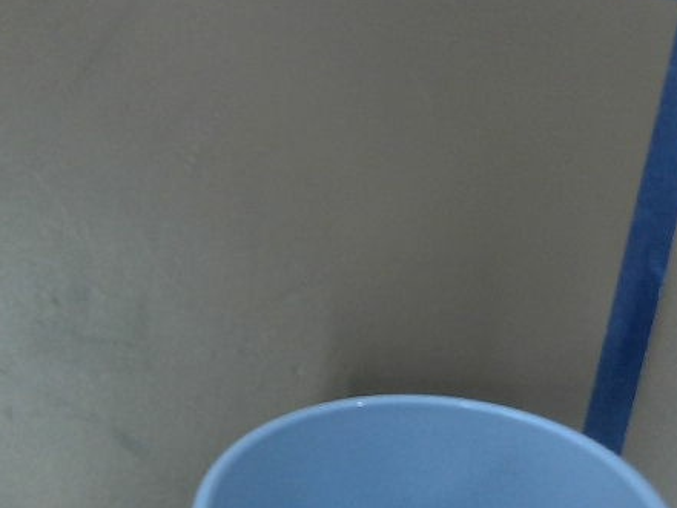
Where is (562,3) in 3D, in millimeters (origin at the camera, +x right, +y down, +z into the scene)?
(48, -53, 150)

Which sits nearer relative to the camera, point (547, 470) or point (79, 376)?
point (547, 470)

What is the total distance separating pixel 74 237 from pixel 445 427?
93mm

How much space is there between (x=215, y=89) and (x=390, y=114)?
0.126 feet

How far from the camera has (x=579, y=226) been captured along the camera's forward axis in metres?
0.156

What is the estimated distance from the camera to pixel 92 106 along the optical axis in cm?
15.9

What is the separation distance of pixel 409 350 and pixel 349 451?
3.0cm

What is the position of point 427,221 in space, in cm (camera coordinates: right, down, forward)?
(2.0, -0.7, 15.8)

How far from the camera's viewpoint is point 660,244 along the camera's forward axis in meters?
0.156

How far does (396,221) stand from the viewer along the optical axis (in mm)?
158

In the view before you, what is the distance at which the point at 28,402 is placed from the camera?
6.66 inches

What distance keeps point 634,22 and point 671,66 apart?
1.2cm

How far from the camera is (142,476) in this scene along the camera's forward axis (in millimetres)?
170

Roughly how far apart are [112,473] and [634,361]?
12.5 centimetres

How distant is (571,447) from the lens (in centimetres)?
13.5

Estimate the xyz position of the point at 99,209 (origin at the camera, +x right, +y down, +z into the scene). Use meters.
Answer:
(-0.054, -0.010, 0.162)

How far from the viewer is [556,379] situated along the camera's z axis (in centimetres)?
16.1

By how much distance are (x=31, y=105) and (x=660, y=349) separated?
0.151 meters

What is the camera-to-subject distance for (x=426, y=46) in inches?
6.03

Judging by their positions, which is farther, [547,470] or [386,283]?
[386,283]
